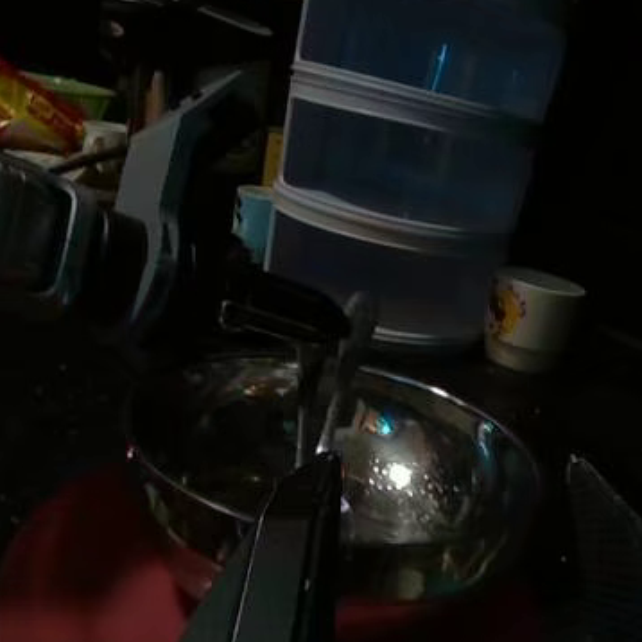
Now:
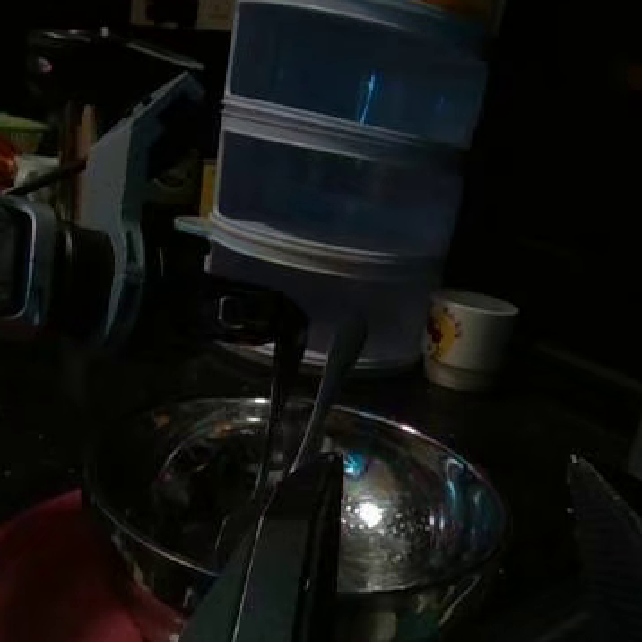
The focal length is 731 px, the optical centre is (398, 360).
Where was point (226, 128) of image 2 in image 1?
[295, 94]
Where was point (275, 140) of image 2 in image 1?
[344, 108]
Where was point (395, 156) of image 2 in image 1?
[466, 128]
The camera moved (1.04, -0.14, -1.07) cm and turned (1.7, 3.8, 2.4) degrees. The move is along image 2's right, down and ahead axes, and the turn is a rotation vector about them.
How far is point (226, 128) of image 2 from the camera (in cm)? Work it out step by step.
Match in image 1: (295, 94)
Lens distortion: small
Corrected for the turn = (295, 94) rotated by (-1.7, -3.8, -2.4) degrees = (236, 121)
Shift in x = 236 − 226 = 10 px
Pixels from centre = 236 − 398 = -162 px
Depth = (focal length × move right − pixels from centre × move ahead) ÷ shift = (731 × 1.04 − (-162) × (-1.07)) ÷ 10 = (760.24 − 173.34) ÷ 10 = 586.9 ÷ 10 = 58.7 cm
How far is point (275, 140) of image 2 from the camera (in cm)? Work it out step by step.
Match in image 1: (344, 108)
Lens distortion: small
Corrected for the turn = (344, 108) rotated by (-1.7, -3.8, -2.4) degrees = (286, 134)
Shift in x = 286 − 275 = 11 px
Pixels from centre = 286 − 398 = -112 px
Depth = (focal length × move right − pixels from centre × move ahead) ÷ shift = (731 × 1.04 − (-112) × (-1.07)) ÷ 11 = (760.24 − 119.84) ÷ 11 = 640.4 ÷ 11 = 58.2 cm
